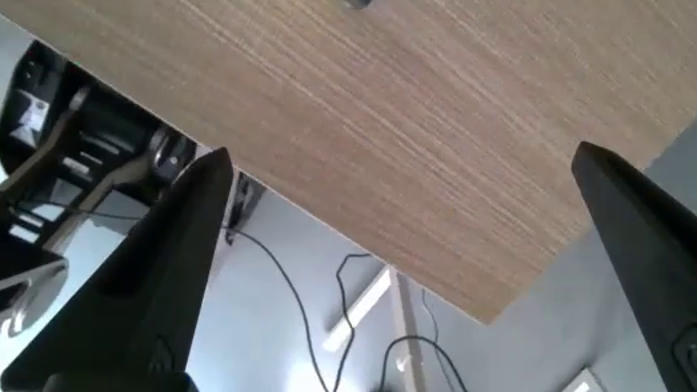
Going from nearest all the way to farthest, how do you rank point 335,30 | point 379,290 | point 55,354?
point 55,354
point 335,30
point 379,290

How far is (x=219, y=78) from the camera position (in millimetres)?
258

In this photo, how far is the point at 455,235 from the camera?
0.962 ft

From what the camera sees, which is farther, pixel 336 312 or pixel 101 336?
pixel 336 312

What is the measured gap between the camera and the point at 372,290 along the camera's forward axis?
112.6cm

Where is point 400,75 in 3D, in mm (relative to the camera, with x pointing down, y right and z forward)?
(-72, 31, 256)

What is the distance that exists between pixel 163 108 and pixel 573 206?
0.880ft

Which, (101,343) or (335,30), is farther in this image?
(335,30)

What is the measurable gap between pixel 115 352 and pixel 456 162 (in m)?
0.235

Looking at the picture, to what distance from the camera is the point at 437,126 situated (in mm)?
267

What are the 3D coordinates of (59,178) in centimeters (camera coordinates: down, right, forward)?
(-3.3, -51.2, 79.4)

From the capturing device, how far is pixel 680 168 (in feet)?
3.103

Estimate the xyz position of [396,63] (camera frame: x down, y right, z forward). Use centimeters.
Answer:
(-7.8, 2.9, 25.4)

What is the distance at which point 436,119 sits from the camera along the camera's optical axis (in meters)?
0.266

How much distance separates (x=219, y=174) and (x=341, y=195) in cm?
17.0

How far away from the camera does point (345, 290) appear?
1.148 metres

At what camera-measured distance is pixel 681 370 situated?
8.1 cm

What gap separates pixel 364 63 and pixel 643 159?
0.189 meters

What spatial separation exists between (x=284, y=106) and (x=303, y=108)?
1.1 centimetres

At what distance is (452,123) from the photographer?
0.874 ft

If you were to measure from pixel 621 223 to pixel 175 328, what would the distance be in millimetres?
101

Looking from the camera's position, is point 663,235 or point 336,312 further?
point 336,312

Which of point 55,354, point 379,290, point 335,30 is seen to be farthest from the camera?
point 379,290
